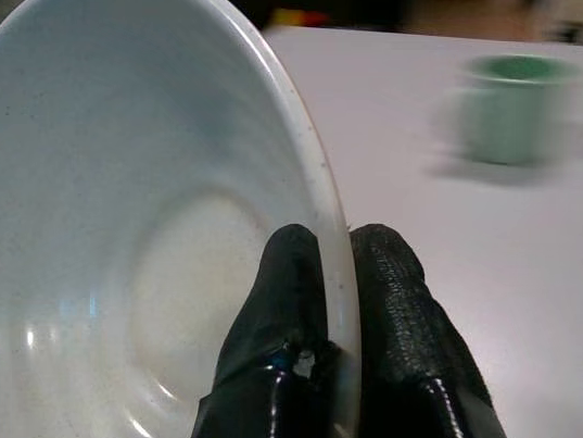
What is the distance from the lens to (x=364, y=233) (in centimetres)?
7.9

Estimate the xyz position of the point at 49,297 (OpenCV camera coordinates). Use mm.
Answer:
(-85, 27, 157)

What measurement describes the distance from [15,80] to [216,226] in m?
0.072

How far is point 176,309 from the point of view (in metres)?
0.141

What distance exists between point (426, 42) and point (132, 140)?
2.571ft

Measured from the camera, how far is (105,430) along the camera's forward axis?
0.144 m

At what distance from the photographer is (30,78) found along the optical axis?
0.128 meters

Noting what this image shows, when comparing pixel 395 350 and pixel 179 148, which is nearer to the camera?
pixel 395 350

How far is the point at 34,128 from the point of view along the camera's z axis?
13.9 centimetres

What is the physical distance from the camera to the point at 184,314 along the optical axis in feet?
0.456

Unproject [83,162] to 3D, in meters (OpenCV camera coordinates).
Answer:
(-0.069, -0.019, 0.146)

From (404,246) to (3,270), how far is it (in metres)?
0.142

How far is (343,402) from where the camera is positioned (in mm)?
62

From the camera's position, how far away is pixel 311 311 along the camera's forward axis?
0.064 meters

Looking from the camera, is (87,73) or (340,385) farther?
(87,73)

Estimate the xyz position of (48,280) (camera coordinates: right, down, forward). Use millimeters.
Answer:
(-85, 22, 157)

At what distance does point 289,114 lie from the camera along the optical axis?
0.230ft

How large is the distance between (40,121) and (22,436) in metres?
0.101

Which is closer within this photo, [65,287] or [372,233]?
[372,233]

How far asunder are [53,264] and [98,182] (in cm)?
3.5

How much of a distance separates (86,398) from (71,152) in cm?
8.2
